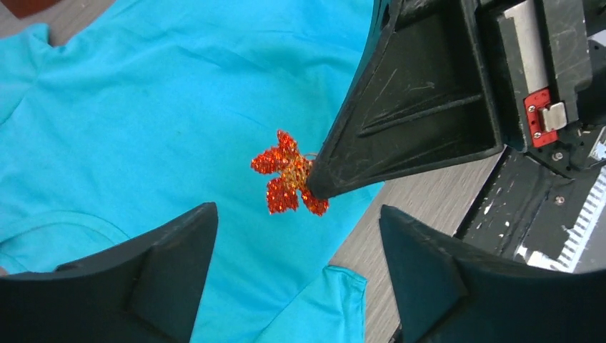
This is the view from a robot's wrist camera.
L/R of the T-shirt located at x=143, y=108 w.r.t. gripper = Left
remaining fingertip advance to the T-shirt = 21.9cm
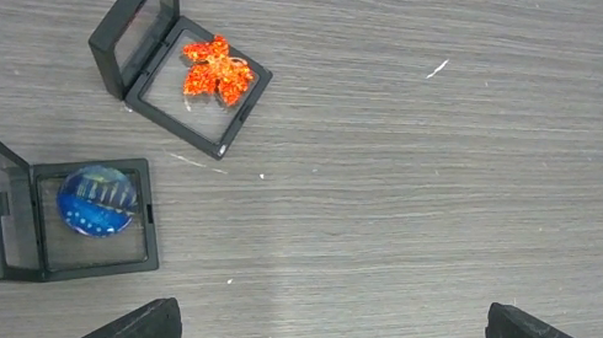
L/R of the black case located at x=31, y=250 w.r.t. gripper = Left
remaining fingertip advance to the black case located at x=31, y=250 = 10.6cm
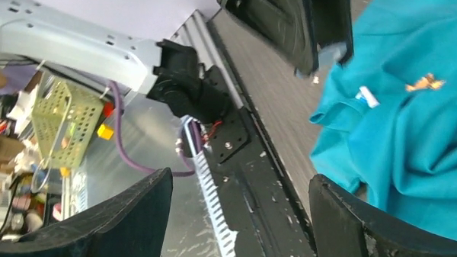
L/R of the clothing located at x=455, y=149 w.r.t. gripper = Right
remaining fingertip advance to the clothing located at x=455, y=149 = 9.8cm
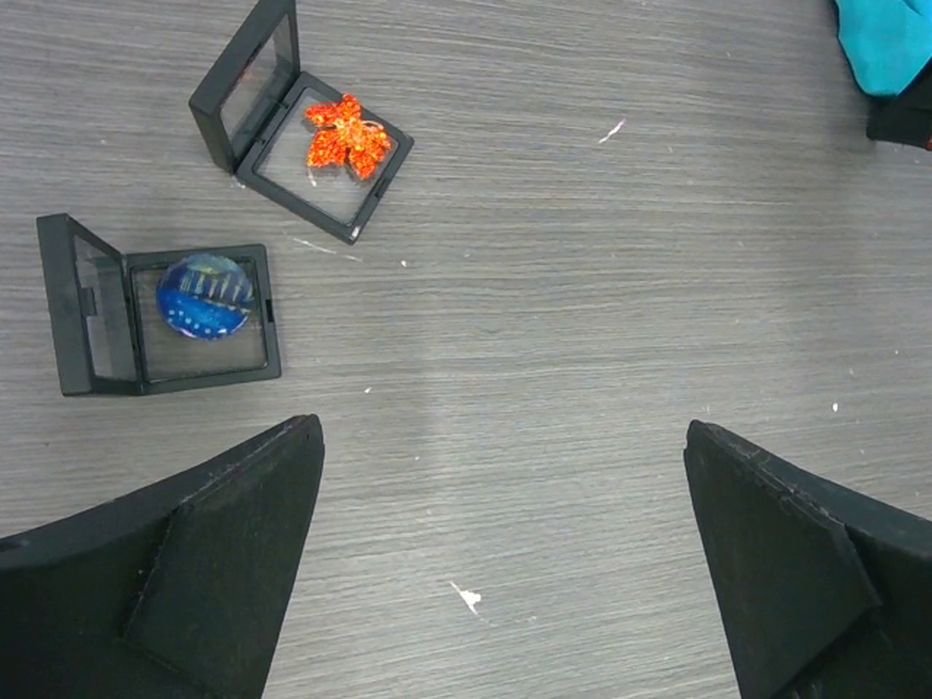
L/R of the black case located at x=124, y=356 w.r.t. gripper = Left
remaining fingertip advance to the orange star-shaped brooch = 21.7cm
